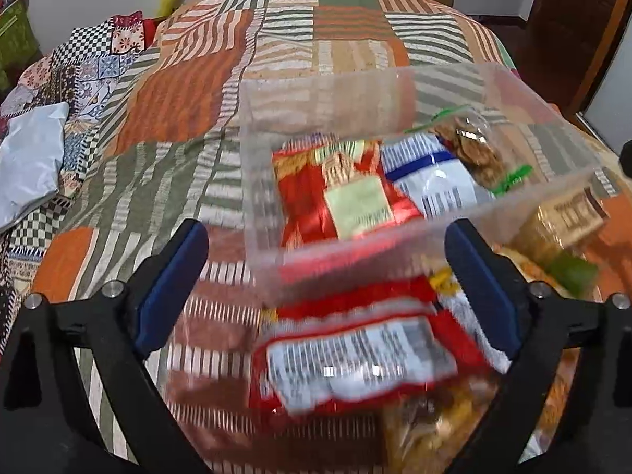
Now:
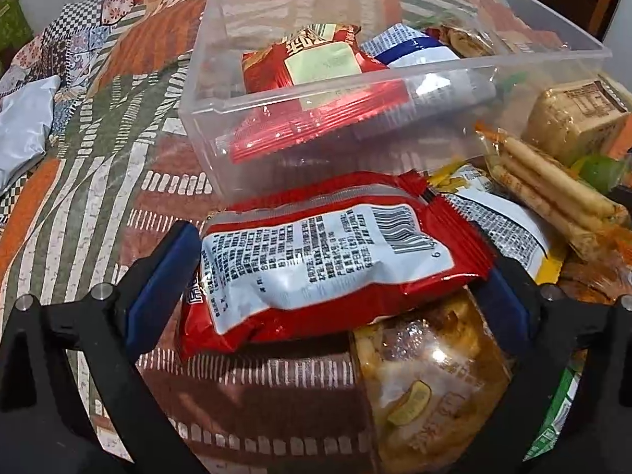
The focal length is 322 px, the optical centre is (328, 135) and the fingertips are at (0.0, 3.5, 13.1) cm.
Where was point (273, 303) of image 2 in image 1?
[337, 397]
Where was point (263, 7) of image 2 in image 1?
[285, 85]
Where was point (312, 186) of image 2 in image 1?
[349, 293]
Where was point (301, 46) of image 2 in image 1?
[337, 179]
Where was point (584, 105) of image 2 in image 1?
[570, 217]
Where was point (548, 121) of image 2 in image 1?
[536, 236]
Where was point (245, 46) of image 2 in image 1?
[269, 130]
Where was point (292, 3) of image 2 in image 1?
[313, 86]
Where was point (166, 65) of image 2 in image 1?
[191, 143]
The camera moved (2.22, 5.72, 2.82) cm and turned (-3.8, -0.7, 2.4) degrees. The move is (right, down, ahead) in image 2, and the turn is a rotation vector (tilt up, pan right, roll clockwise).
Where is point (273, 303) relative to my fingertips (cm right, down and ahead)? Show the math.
Match in image 1: (337, 397)
Lens distortion: too large to triangulate
Depth by eye ≈ 8.7 cm
Right of the camera ≈ -1.6 cm
Down from the camera ≈ 5.1 cm
From the fingertips = (right, down, depth) − fingertips = (-1.6, 5.1, 8.7) − (0.0, 3.5, 13.1) = (-1.6, 1.6, -4.4) cm
If I closed now, would that point be between the fingertips? maybe
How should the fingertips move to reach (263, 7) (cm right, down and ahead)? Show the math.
Match in image 1: (285, 85)
Lens distortion: too large to triangulate
Depth by eye ≈ 25.4 cm
Right of the camera ≈ -5.5 cm
Down from the camera ≈ -10.9 cm
From the fingertips = (right, down, depth) − fingertips = (-5.5, -10.9, 25.4) − (0.0, 3.5, 13.1) = (-5.5, -14.4, 12.3) cm
If I closed now, would that point be between the fingertips? no
